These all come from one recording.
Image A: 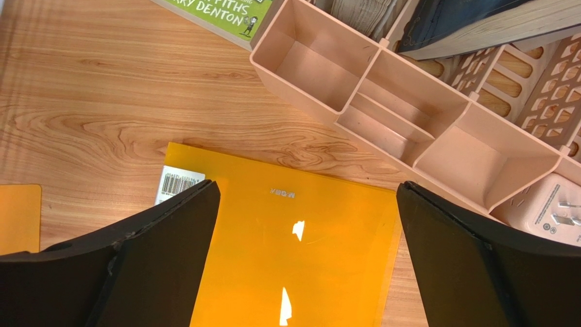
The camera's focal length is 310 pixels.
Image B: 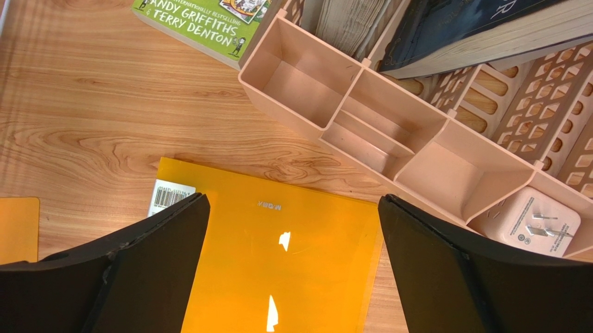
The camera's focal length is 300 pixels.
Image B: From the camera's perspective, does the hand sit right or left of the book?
left
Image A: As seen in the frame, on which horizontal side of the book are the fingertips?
left
